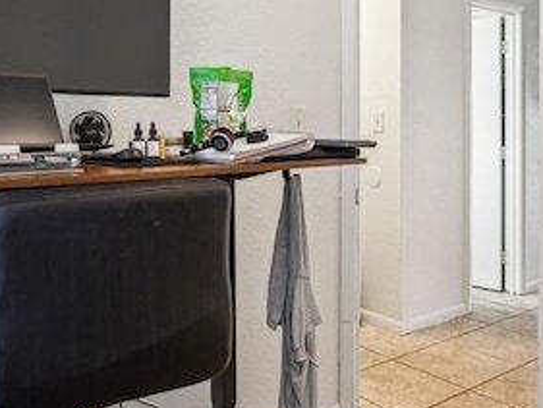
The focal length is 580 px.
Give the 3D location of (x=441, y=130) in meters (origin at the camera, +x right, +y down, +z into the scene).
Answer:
(1.09, -0.48, 3.74)

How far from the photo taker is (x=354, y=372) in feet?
8.57

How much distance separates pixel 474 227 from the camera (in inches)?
176

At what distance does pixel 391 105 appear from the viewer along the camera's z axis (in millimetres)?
3524

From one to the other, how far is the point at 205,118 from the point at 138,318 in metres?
0.72

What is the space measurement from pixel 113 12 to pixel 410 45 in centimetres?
239

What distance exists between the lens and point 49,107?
1341 mm

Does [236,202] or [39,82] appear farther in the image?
[236,202]

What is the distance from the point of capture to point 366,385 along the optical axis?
2.97 metres

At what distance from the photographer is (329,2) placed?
2.38m

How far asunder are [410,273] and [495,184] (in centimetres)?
116

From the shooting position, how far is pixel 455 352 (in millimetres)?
3381

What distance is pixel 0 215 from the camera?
0.90m

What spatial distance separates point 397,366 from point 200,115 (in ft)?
6.87

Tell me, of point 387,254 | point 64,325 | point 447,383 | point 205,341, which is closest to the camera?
point 64,325

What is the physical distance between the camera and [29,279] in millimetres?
941

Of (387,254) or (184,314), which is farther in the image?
(387,254)

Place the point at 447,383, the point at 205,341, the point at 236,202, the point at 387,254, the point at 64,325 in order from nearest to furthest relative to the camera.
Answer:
the point at 64,325
the point at 205,341
the point at 236,202
the point at 447,383
the point at 387,254

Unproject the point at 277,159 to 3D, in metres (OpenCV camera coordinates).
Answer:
(0.01, -0.11, 1.40)

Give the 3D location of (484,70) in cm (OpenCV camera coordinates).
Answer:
(157, -100, 427)

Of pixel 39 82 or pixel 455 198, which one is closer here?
pixel 39 82

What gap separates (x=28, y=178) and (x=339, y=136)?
1635 mm

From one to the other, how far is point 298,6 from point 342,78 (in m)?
0.37
